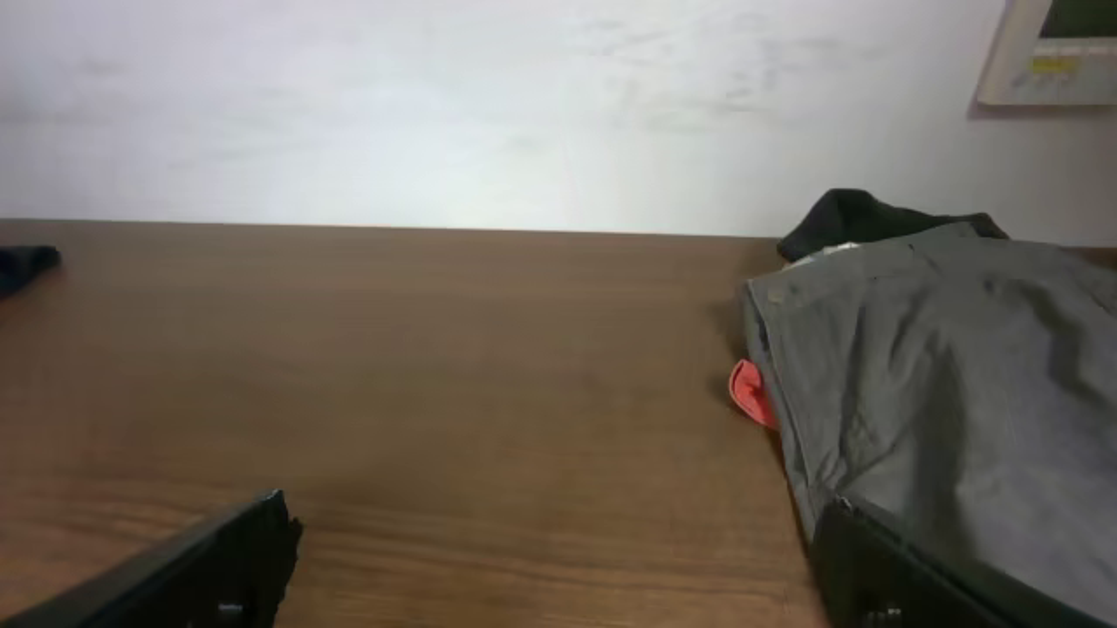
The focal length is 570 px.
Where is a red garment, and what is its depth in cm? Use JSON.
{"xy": [746, 389], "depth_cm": 37.1}
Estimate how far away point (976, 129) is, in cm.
54.0
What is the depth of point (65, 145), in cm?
63.4
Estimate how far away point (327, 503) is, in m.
0.312
